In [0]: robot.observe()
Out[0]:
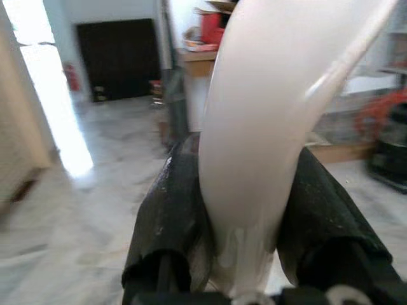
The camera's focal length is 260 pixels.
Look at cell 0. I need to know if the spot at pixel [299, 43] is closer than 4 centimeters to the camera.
no

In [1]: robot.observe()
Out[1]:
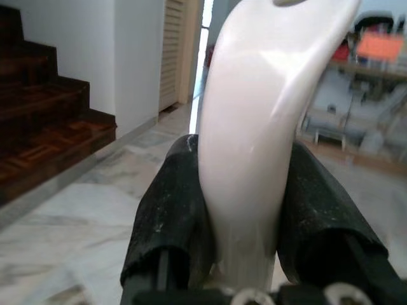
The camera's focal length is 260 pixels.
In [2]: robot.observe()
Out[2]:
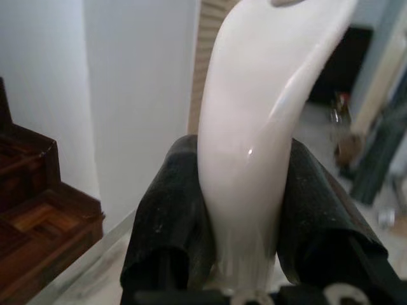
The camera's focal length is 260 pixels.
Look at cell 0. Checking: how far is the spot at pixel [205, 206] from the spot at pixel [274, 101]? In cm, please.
It's about 3.7 centimeters.

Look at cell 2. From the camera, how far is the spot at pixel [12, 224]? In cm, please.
80.6 centimeters from the camera.

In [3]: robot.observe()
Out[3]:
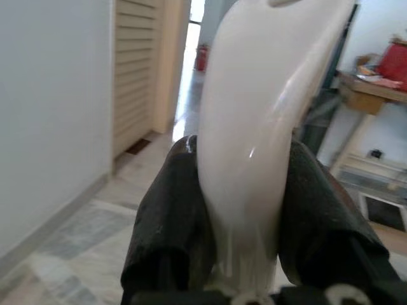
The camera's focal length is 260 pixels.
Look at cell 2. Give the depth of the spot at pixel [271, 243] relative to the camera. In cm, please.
6.7 centimeters, roughly.

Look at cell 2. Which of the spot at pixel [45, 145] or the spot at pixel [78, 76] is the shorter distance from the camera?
The nearer one is the spot at pixel [78, 76].

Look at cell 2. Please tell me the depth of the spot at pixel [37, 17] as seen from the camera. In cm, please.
The camera is 72.7 centimeters from the spot at pixel [37, 17].

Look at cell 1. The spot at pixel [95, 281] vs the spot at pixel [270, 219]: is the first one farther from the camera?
yes

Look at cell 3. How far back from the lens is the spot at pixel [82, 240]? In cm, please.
It's about 98.5 centimeters away.

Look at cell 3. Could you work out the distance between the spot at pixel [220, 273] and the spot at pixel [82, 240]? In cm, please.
roughly 108.0 centimeters

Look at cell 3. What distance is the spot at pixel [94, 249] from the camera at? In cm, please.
It's 95.9 centimeters away.

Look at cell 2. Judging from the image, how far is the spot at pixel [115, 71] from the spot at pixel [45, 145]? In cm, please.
Estimated: 35.6 centimeters.

